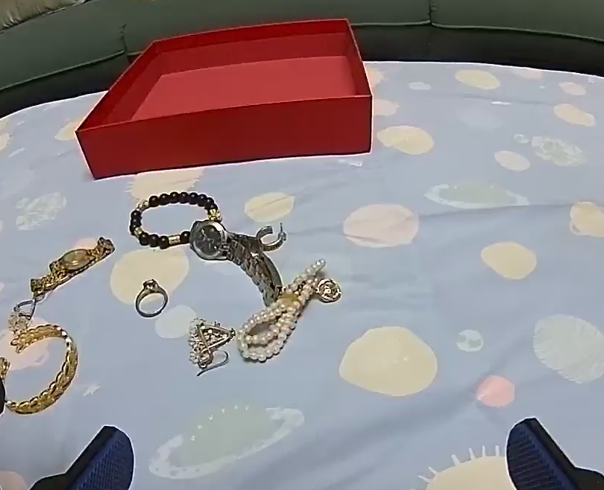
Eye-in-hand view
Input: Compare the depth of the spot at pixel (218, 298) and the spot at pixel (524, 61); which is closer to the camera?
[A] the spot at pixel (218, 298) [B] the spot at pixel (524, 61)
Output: A
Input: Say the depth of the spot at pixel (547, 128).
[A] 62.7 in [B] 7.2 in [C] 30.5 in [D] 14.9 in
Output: D
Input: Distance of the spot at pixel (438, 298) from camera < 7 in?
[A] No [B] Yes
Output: A
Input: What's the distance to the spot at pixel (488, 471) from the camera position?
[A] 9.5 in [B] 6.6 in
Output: B
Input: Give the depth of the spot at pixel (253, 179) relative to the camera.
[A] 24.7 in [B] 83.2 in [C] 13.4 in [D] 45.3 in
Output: C
